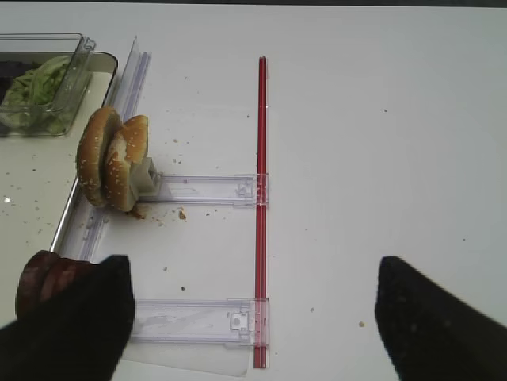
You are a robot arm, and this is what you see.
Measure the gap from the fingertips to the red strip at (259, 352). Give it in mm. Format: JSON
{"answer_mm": 224}
